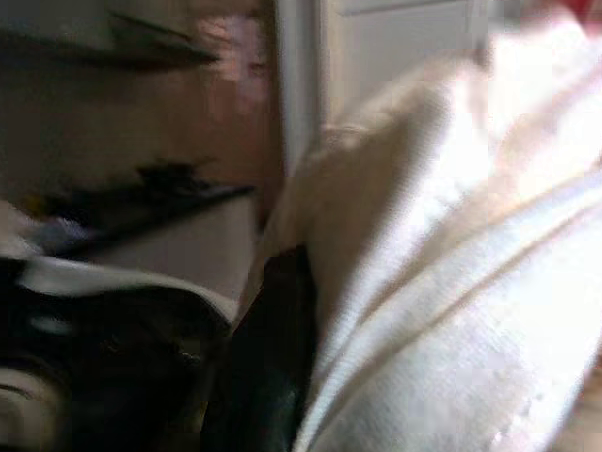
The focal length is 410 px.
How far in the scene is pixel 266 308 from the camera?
67 mm

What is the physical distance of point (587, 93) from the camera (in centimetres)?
9.3

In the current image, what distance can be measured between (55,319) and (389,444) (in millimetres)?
473

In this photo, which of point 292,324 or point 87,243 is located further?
point 87,243

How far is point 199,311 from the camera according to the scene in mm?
407

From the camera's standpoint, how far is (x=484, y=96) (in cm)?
9.0

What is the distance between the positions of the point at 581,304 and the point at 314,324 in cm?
4.1

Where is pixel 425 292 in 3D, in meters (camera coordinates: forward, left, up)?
(0.062, -0.019, -0.010)

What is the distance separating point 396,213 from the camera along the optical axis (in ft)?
0.22

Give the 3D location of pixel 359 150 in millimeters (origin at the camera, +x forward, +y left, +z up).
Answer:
(85, -12, 16)

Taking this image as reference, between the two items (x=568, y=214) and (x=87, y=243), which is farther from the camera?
(x=87, y=243)

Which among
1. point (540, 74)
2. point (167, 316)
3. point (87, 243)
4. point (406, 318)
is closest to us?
point (406, 318)

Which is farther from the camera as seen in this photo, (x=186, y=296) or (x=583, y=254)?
(x=186, y=296)

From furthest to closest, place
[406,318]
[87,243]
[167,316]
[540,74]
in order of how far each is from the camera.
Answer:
[87,243]
[167,316]
[540,74]
[406,318]

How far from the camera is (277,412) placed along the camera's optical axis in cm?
5.6

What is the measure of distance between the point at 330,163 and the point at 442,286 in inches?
1.65

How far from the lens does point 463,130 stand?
3.02 inches

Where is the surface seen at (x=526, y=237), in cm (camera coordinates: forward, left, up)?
(6.7, -3.7, -0.2)

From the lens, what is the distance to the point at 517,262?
63 mm

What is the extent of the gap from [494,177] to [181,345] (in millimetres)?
376

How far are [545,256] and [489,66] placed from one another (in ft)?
0.20

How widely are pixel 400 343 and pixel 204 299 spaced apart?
1.232ft

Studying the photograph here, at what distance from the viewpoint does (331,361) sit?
0.197ft
